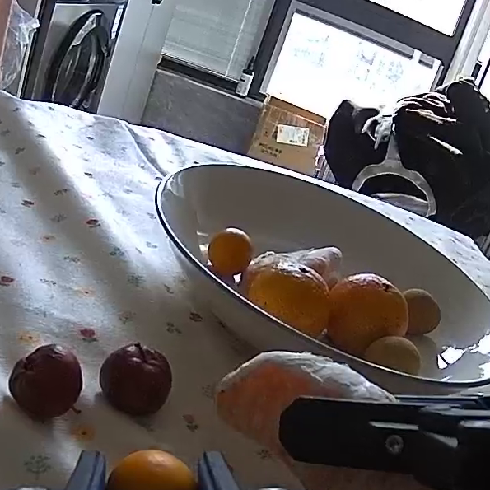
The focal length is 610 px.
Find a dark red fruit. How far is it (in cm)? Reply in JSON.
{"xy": [44, 379], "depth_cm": 19.6}
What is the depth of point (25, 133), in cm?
40.2
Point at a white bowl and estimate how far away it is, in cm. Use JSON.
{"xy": [287, 211], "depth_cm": 37.6}
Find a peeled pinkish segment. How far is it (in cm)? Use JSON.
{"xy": [268, 382], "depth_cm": 18.0}
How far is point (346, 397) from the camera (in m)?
0.164
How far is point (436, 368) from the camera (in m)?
0.303
